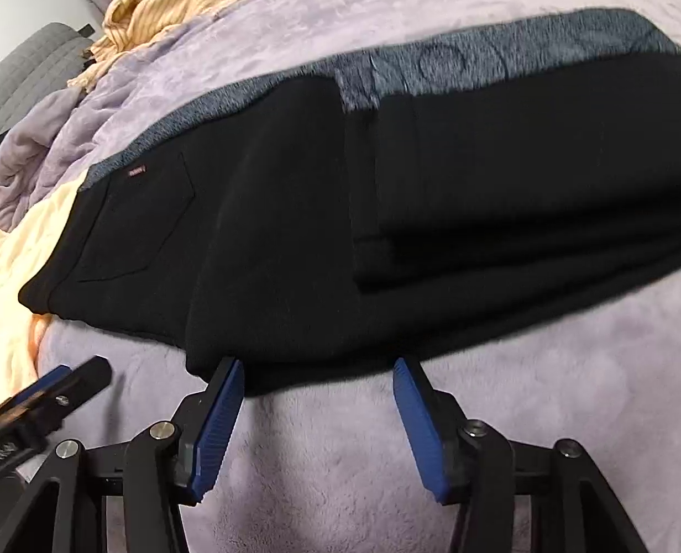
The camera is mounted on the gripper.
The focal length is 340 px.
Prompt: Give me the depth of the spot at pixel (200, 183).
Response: The depth is 0.206 m.

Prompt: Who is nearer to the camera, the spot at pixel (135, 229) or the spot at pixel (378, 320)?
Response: The spot at pixel (378, 320) is nearer.

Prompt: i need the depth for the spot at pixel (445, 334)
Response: I'd estimate 0.114 m.

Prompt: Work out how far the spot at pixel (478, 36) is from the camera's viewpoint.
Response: Approximately 0.144 m.

